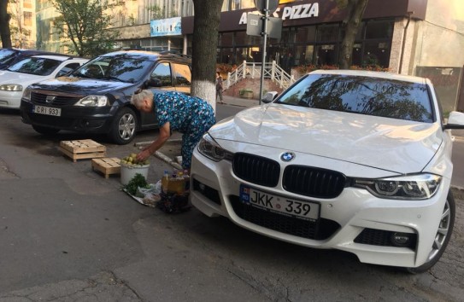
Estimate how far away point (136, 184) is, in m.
4.91
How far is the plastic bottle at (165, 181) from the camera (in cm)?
450.4
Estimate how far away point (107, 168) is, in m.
5.49
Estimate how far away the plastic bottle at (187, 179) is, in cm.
455.1
